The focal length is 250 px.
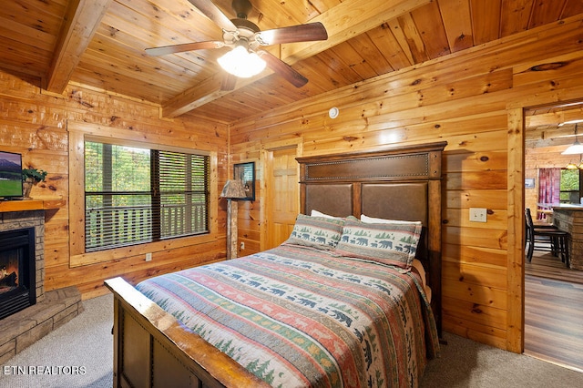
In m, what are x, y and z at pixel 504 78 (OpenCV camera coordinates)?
(1.80, -0.97, 2.10)

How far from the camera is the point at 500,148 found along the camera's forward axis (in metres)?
2.11

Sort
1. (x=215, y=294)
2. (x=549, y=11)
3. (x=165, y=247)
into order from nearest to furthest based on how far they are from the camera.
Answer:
(x=215, y=294)
(x=549, y=11)
(x=165, y=247)

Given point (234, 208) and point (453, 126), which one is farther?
point (234, 208)

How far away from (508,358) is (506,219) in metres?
1.11

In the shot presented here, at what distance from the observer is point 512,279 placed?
2051 millimetres

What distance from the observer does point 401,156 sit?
243 cm

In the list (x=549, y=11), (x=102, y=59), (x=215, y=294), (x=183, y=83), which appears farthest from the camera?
(x=183, y=83)

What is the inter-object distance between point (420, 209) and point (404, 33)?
59.4 inches

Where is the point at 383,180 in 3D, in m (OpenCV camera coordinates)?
(0.94, -0.14, 2.54)

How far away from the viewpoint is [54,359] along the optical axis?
1940 millimetres

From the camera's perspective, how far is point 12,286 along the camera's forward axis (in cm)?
239

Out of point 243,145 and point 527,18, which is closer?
point 527,18

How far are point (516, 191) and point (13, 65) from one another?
15.6 feet

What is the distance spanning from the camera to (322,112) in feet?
10.6

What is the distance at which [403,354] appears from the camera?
142cm

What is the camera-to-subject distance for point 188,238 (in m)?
3.93

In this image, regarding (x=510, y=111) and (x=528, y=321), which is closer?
(x=510, y=111)

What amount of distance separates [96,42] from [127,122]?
1.36m

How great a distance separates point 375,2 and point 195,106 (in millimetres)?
2332

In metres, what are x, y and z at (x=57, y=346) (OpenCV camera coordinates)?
(-1.97, 1.29, 2.09)

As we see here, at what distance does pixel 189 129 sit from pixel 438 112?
3436mm

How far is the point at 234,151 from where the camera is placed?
14.5ft
